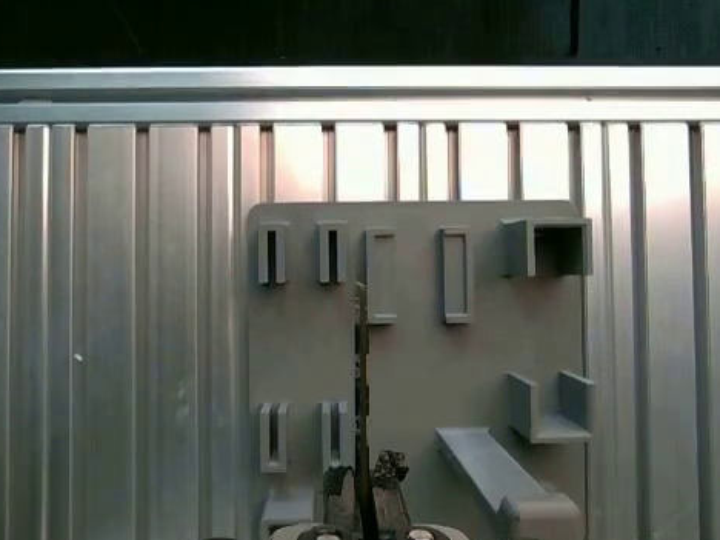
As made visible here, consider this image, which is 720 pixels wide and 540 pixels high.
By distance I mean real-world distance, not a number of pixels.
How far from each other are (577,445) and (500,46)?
1.011m

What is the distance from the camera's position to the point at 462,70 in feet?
1.282

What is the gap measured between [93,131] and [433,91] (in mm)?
219

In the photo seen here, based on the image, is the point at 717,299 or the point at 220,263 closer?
the point at 220,263

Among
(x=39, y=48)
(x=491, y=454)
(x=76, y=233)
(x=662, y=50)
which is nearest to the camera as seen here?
(x=491, y=454)

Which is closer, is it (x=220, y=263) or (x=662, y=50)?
(x=220, y=263)

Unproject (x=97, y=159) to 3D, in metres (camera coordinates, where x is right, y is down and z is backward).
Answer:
(-0.167, -0.070, -0.374)

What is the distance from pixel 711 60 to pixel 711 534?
1162mm

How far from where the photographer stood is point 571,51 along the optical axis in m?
1.232

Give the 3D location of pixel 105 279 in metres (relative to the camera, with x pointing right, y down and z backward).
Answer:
(-0.160, 0.006, -0.374)

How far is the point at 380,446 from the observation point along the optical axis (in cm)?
38.3

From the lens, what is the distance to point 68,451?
1.231 feet

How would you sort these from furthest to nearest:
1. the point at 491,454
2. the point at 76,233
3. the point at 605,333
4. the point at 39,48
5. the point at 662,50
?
the point at 662,50 → the point at 39,48 → the point at 605,333 → the point at 76,233 → the point at 491,454

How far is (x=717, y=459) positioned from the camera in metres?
0.405

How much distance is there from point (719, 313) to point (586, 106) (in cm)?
15.7

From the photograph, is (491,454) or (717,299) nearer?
(491,454)

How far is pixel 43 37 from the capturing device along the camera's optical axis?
115.6 cm

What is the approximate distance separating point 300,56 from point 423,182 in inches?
35.40

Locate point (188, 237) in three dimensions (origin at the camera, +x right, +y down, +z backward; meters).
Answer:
(-0.108, -0.021, -0.378)

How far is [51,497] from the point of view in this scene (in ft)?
1.231

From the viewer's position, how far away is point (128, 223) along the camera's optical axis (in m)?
0.375

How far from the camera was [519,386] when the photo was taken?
0.368m

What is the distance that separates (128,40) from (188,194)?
0.958 metres
